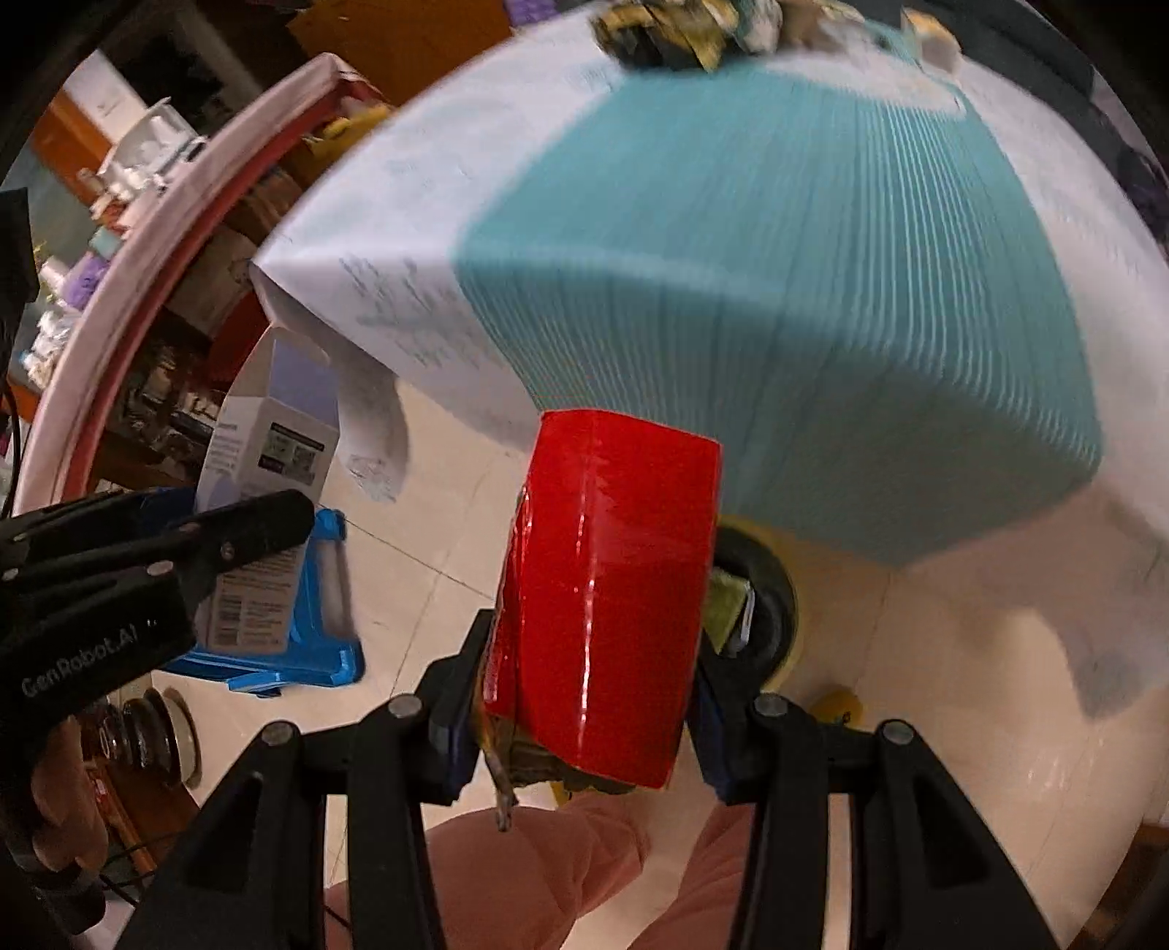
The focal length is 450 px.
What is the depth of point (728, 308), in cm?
10.8
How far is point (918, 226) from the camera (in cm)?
10.2
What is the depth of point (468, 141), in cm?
17.0
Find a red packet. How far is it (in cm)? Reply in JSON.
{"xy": [608, 593], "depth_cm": 8.8}
